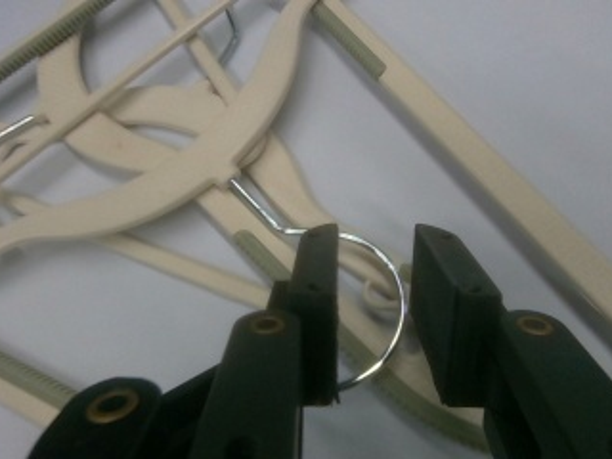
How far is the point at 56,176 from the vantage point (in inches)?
6.79

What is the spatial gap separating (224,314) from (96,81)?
0.126m

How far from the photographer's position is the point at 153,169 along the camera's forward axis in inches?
6.17

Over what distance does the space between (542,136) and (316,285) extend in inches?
4.24

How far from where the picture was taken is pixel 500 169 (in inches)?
5.21

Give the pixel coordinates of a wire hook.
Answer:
(402, 316)

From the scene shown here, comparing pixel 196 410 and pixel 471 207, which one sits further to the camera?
pixel 471 207

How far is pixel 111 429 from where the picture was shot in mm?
55

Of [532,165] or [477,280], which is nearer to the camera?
[477,280]

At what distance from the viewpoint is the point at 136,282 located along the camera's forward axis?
14.7 cm

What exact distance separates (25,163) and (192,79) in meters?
0.076

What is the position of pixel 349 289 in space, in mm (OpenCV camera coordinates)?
(14, 19, 129)

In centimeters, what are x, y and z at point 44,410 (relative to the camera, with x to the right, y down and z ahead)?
(-8.1, 5.6, 13.4)

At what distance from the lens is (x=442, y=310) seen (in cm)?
7.8

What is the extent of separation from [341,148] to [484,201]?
0.053 m

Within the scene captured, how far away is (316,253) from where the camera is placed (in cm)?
9.0

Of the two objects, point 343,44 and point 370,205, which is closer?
point 370,205

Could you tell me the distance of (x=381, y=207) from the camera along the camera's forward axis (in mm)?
139
